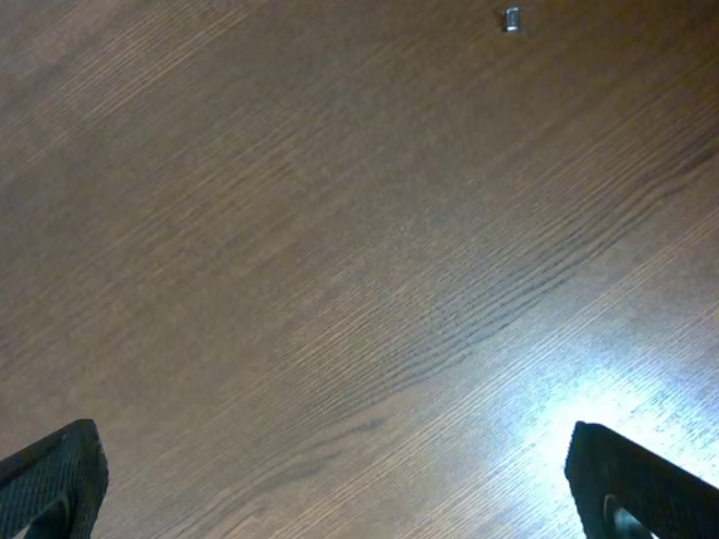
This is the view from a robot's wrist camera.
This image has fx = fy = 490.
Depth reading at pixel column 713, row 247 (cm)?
34.5 cm or so.

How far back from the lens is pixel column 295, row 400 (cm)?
About 32.0 cm from the camera.

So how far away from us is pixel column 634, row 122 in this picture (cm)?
The camera is 34.1 cm from pixel column 634, row 122.

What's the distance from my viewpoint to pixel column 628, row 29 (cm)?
The depth is 34.2 cm.

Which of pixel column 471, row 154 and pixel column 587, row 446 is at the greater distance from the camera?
Pixel column 471, row 154 lies farther out.

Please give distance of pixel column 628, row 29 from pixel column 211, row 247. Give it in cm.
My estimate is 32.4 cm.

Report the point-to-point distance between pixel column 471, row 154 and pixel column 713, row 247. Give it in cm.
The distance is about 18.2 cm.

